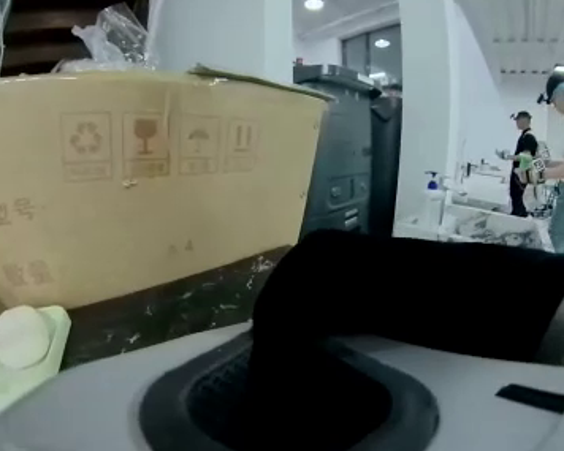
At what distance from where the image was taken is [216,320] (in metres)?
0.250

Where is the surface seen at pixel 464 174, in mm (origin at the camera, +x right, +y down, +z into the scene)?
(1817, -471, 1996)

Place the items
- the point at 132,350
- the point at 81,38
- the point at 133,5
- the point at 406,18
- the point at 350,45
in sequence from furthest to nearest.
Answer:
the point at 350,45, the point at 133,5, the point at 406,18, the point at 81,38, the point at 132,350

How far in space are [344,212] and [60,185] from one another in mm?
987

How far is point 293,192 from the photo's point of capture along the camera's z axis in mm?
413

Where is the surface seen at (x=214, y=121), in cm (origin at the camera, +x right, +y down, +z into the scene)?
(-8.1, -12.5, 26.3)

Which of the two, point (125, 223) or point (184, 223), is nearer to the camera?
point (125, 223)

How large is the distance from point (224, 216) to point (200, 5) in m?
1.027

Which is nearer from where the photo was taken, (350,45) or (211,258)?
(211,258)

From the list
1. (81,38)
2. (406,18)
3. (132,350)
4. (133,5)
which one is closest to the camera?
(132,350)

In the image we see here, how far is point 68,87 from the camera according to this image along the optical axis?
159 millimetres

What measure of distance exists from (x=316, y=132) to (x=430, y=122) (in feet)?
2.975

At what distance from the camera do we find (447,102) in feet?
2.843

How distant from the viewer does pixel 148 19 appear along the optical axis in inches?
51.93

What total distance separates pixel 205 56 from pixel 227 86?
744mm

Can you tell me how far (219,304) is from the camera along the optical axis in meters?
0.277

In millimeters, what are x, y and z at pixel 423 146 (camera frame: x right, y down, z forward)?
(680, -368, 1003)

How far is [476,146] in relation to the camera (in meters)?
3.214

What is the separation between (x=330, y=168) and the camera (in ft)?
3.066

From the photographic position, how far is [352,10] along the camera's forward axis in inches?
136.20

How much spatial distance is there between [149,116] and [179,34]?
1.206 metres

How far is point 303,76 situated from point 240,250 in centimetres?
73.9

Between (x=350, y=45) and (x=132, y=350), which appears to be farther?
(x=350, y=45)
